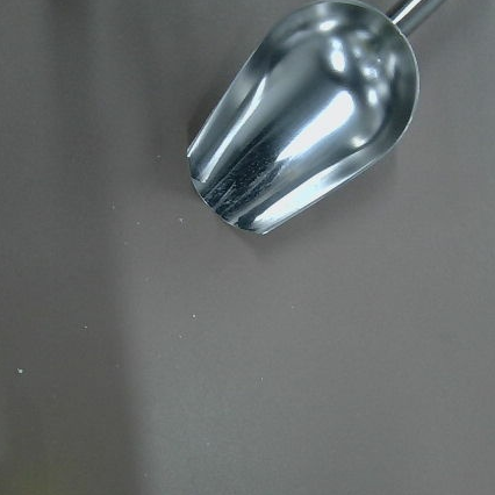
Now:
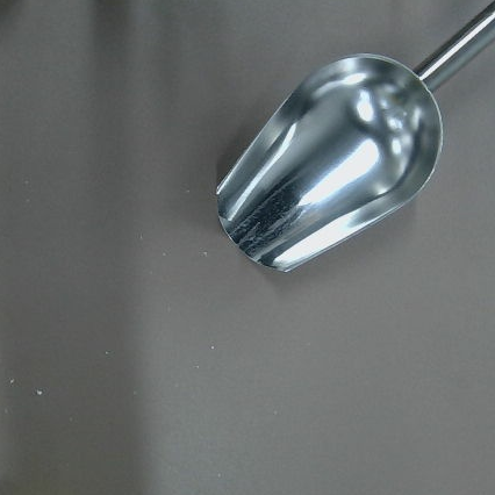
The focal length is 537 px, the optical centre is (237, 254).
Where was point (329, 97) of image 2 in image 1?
[299, 47]
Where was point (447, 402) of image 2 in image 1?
[437, 358]
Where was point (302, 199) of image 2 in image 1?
[278, 157]
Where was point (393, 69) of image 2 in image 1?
[365, 13]
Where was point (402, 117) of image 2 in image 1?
[377, 65]
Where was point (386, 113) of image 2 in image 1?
[360, 61]
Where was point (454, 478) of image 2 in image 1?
[446, 433]
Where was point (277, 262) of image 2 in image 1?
[255, 224]
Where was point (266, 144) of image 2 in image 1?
[236, 101]
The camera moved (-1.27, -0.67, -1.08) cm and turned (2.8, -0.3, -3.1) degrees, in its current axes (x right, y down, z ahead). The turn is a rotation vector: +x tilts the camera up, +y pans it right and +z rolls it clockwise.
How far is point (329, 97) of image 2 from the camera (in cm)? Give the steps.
Same point in image 1: (299, 47)
Lens distortion: small
Without the rotation = (299, 47) rotated by (-2.8, 0.3, 3.1) degrees = (311, 80)
Parallax in x = 311 − 329 = -18 px
Pixels from centre = 311 − 237 = 74 px
Depth = (focal length × move right − pixels from centre × move ahead) ÷ parallax = (537 × (-1.27) − 74 × (-1.08)) ÷ (-18) = (-681.99 − (-79.92)) ÷ (-18) = -602.07 ÷ (-18) = 33.4 cm
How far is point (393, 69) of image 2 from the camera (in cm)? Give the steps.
Same point in image 1: (365, 13)
Lens distortion: small
Without the rotation = (365, 13) rotated by (-2.8, 0.3, 3.1) degrees = (377, 51)
Parallax in y = 51 − 69 = -18 px
Pixels from centre = 51 − 254 = -203 px
Depth = (focal length × move down − pixels from centre × move ahead) ÷ parallax = (537 × (-0.67) − (-203) × (-1.08)) ÷ (-18) = (-359.79 − 219.24) ÷ (-18) = -579.03 ÷ (-18) = 32.2 cm
